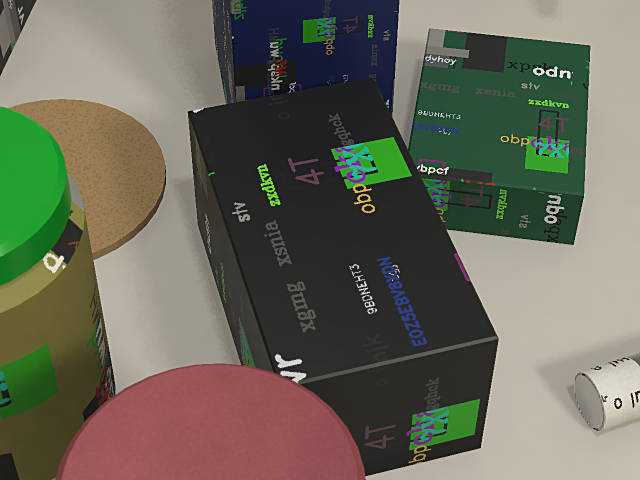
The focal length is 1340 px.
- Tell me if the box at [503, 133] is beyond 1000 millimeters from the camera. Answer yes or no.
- no
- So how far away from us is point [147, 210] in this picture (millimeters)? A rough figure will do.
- 527 millimeters
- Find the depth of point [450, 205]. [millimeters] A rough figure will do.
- 515 millimeters
